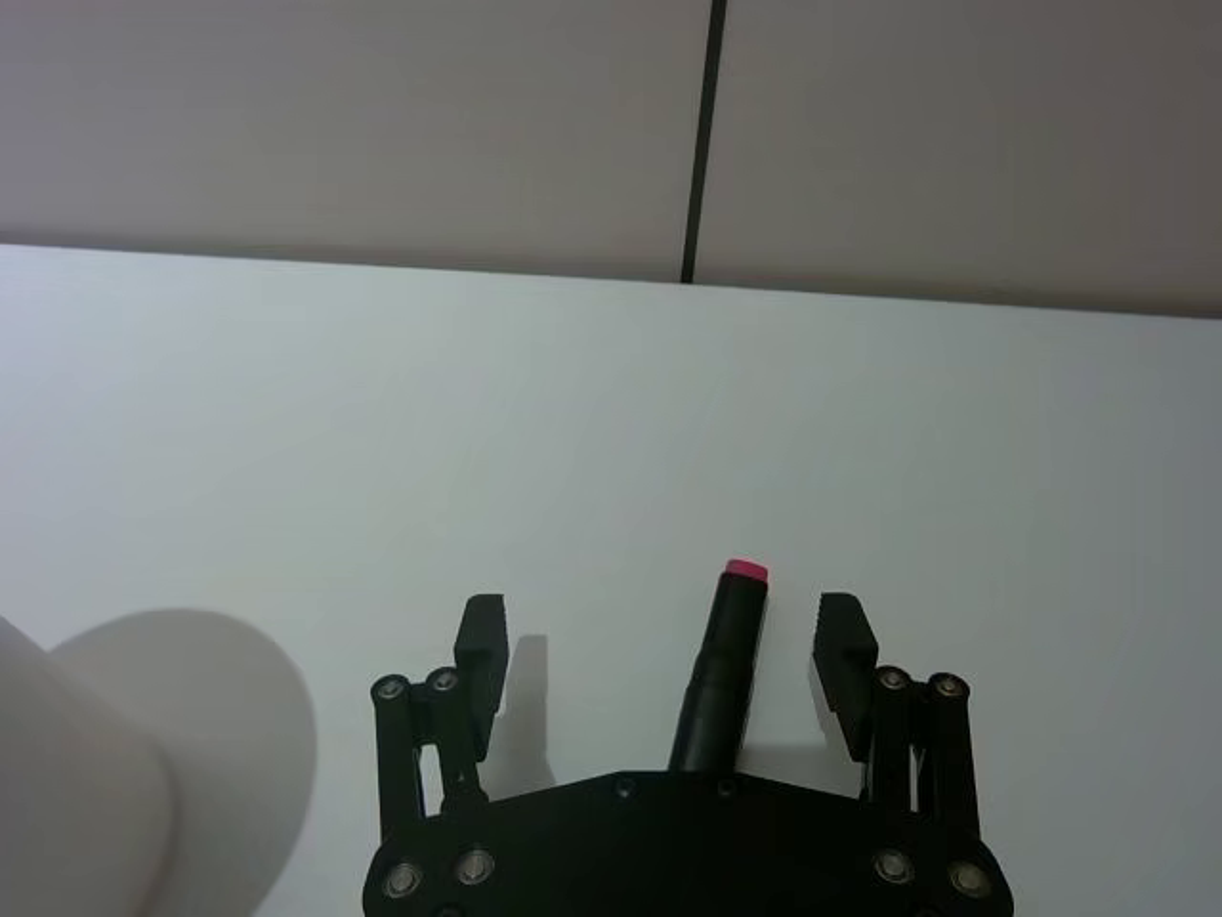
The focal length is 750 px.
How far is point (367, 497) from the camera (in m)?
0.237
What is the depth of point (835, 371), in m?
0.268
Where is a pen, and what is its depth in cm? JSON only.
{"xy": [722, 650], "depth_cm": 19.5}
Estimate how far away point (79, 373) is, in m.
0.267
